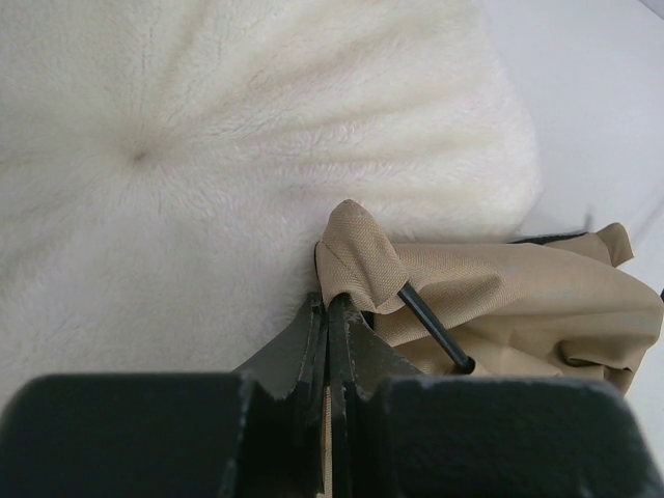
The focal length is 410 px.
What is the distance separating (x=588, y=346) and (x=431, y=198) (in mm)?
154

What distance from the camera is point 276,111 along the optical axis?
18.3 cm

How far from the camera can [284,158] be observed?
0.189m

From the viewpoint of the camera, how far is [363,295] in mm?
136

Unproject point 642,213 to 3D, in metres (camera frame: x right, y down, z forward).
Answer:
(0.338, -0.046, 0.442)

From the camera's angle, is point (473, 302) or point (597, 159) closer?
point (473, 302)

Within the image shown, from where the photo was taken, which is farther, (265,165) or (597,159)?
(597,159)

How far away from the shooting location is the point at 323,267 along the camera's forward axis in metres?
0.143

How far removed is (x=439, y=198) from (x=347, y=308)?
4.41 inches

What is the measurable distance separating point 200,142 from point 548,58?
303 millimetres

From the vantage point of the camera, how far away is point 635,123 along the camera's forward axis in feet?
1.339

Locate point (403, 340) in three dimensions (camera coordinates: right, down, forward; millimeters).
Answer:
(29, 36, 174)

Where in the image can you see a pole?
(431, 330)

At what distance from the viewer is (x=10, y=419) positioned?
31 mm

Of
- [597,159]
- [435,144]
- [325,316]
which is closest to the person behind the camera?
[325,316]

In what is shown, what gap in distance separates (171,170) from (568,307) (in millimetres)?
215

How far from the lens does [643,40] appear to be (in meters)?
0.391

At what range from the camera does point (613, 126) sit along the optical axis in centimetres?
39.1
